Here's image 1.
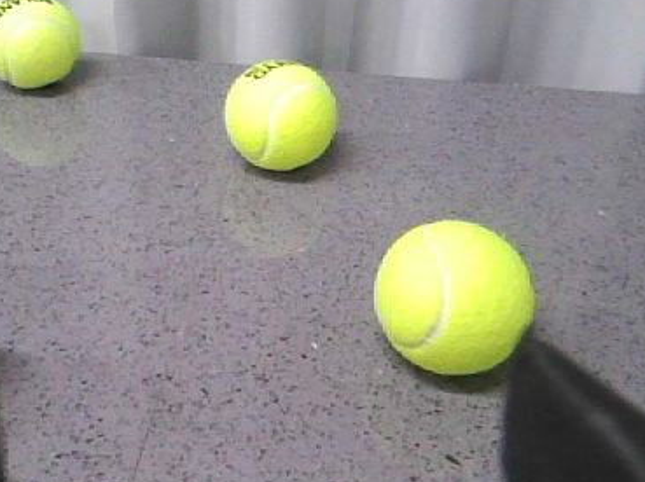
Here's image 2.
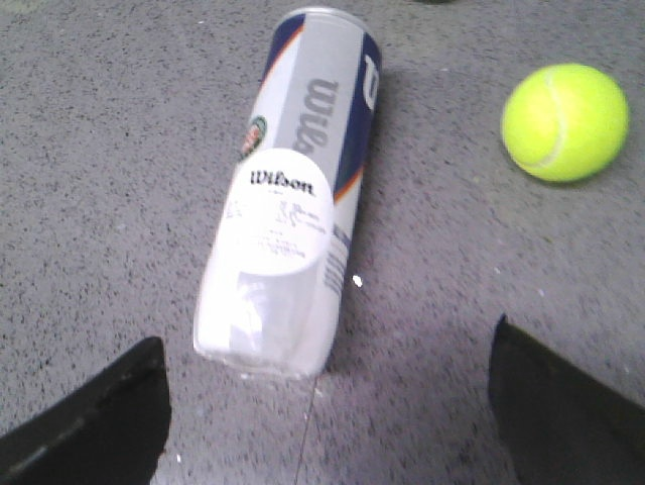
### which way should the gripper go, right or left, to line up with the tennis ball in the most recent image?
Right.

